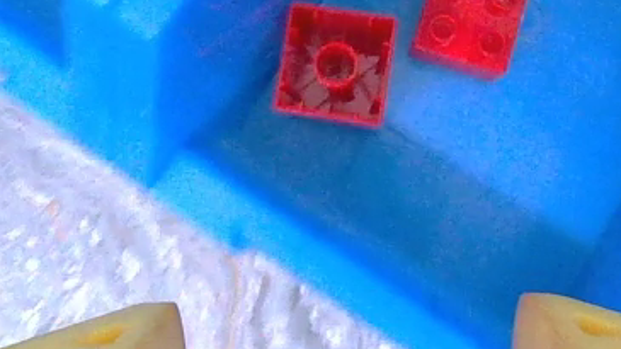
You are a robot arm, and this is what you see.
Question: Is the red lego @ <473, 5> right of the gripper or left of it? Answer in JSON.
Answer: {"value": "right"}

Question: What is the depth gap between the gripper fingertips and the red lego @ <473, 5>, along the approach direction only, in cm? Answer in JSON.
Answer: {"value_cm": 13.8}

